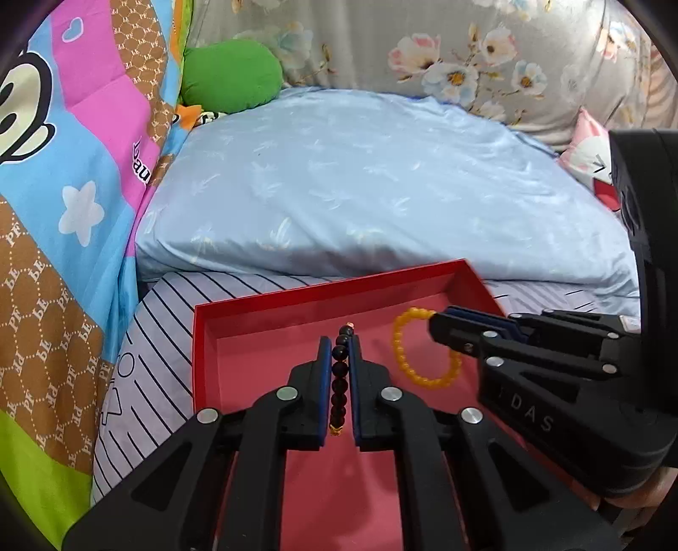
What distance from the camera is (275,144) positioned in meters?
0.404

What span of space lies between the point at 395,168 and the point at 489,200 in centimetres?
15.8

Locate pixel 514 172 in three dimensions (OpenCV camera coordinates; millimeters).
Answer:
(409, -242, 473)

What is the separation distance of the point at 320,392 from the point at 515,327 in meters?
0.102

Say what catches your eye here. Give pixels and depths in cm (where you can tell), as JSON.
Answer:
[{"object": "bright cartoon-monkey quilt", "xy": [64, 212]}, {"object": "green cushion", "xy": [229, 76], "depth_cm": 52.2}, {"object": "shallow red tray", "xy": [322, 293], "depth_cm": 20.2}, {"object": "dark bead bracelet", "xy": [340, 377]}, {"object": "pale blue pillow", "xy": [359, 190], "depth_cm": 31.5}, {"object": "pink cartoon pillow", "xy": [593, 161]}]

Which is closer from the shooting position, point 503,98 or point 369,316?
point 369,316

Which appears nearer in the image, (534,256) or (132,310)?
(132,310)

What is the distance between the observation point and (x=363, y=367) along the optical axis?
3.80 inches

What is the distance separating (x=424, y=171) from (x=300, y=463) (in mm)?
412

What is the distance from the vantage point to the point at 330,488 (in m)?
0.136

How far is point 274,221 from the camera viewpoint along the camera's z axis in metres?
0.259

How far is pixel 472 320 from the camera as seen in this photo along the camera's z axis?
13.0 centimetres

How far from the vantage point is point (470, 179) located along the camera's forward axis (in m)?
0.387

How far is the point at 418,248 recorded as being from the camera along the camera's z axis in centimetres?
25.7

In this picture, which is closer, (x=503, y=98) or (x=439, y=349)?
(x=439, y=349)

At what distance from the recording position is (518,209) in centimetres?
34.6

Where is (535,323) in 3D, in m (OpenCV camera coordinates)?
(0.108, 0.026, 0.112)

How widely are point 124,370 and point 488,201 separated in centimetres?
50.8
